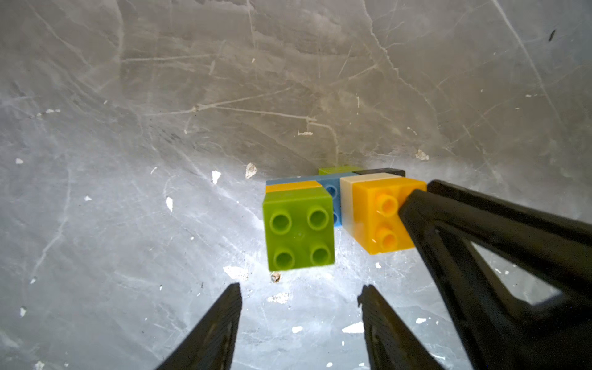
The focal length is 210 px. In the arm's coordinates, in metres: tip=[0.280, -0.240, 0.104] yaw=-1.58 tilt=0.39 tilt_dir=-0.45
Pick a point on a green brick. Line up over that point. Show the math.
Green brick: pixel (297, 211)
Where the gripper would land: (279, 224)
Gap right in the image ≈ 0.000 m
Gap up in the image ≈ 0.037 m
Image right, in the arm's axes = (cos(yaw), sin(yaw)) = (cos(-1.58), sin(-1.58)) = (-0.009, -1.000)
Image up, in the arm's axes = (-sin(yaw), cos(yaw)) = (1.000, -0.009)
Move = gap right * image right + gap up * image up = 0.000 * (-0.009, -1.000) + 0.037 * (1.000, -0.009) = (0.037, 0.000) m
Target = tip + move = (0.280, -0.240) + (0.037, 0.000) = (0.317, -0.240) m
Length of the move = sqrt(0.037^2 + 0.000^2) = 0.037 m
Already lined up (within 0.02 m)? 0.037 >= 0.02, so no
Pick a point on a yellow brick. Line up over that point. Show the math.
Yellow brick: pixel (381, 234)
Where the gripper would land: (279, 224)
Gap right in the image ≈ 0.040 m
Gap up in the image ≈ 0.025 m (measured in the arm's xy plane; from this camera angle, the point appears below the landing spot)
Image right, in the arm's axes = (cos(yaw), sin(yaw)) = (cos(-1.58), sin(-1.58)) = (-0.009, -1.000)
Image up, in the arm's axes = (-sin(yaw), cos(yaw)) = (1.000, -0.009)
Move = gap right * image right + gap up * image up = 0.040 * (-0.009, -1.000) + 0.025 * (1.000, -0.009) = (0.025, -0.040) m
Target = tip + move = (0.280, -0.240) + (0.025, -0.040) = (0.305, -0.280) m
Length of the move = sqrt(0.025^2 + (-0.040)^2) = 0.047 m
Already lined up (within 0.02 m)? 0.047 >= 0.02, so no
